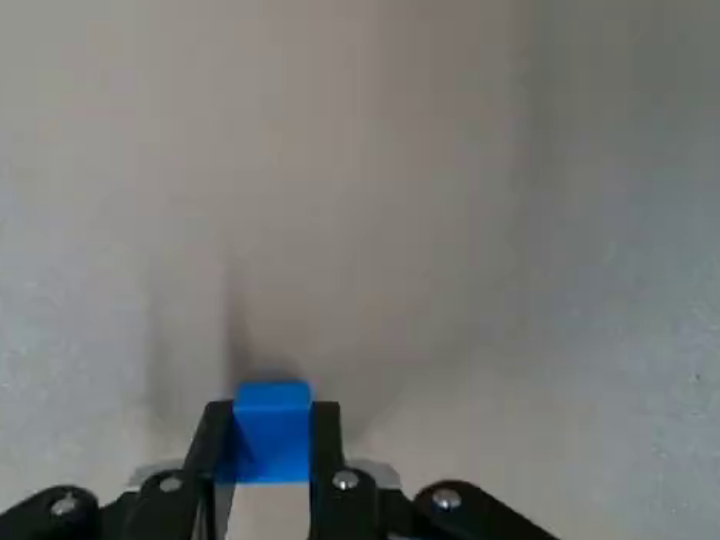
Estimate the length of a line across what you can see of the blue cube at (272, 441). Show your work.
True span ≈ 2.4 cm
Edges: (272, 382), (272, 482)
Span in pixels = 482 − 382 = 100 px
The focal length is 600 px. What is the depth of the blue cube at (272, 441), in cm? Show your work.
Distance = focal length × true span ÷ span in pixels = 600 × 2.4 ÷ 100 = 14.4 cm
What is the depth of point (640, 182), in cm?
16.9
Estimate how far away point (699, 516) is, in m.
0.173
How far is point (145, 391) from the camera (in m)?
0.169
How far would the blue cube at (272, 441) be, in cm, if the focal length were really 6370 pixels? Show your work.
Distance = focal length × true span ÷ span in pixels = 6370 × 2.4 ÷ 100 = 152.9 cm
